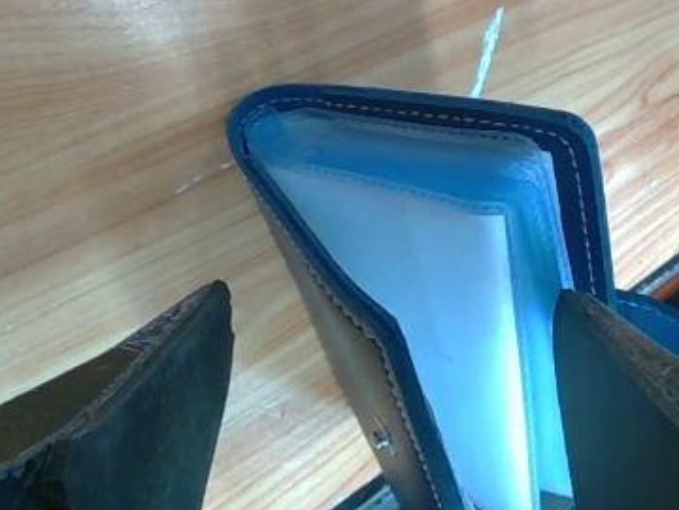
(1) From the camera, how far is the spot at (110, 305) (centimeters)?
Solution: The camera is 17.4 cm from the spot at (110, 305).
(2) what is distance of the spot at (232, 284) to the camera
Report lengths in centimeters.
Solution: The spot at (232, 284) sits about 19.0 cm away.
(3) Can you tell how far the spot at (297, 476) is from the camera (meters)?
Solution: I'd estimate 0.229 m.
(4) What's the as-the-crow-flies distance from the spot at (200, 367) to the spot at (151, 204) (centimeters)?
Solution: Approximately 5.3 cm.
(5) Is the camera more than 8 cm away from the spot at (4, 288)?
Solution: Yep
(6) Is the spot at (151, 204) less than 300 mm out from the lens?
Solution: Yep
